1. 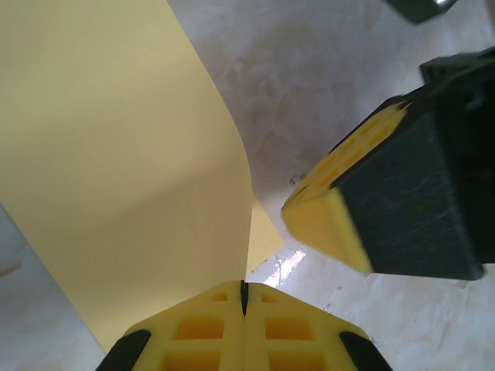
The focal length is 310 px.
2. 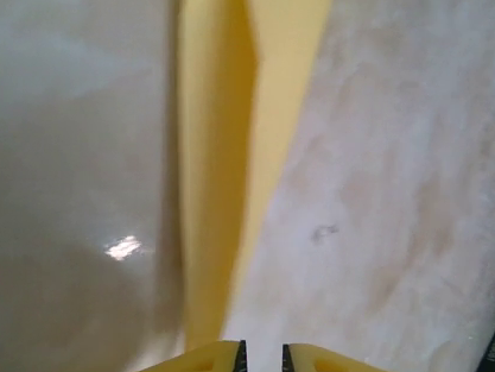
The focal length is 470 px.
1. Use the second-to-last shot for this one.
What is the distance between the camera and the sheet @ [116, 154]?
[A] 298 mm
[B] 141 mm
[B] 141 mm
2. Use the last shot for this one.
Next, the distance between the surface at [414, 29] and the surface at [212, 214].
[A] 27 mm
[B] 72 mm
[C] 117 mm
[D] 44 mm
[C] 117 mm
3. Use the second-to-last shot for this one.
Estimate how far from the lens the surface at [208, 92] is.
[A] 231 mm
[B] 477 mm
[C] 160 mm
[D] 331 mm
[C] 160 mm
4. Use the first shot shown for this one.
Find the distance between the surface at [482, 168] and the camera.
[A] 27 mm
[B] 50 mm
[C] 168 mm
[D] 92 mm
[D] 92 mm
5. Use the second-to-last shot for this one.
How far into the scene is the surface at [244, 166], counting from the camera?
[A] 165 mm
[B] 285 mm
[A] 165 mm
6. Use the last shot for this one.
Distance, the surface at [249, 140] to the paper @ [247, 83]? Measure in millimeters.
13 mm
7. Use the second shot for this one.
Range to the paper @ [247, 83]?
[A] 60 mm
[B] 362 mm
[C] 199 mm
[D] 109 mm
[D] 109 mm
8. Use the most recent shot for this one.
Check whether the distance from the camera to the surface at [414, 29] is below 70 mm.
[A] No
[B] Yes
[A] No
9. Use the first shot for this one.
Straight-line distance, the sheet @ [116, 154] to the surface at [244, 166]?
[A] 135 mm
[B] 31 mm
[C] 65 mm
[C] 65 mm
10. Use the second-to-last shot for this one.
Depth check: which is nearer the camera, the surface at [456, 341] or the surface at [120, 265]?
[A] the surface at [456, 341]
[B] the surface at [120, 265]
[B] the surface at [120, 265]
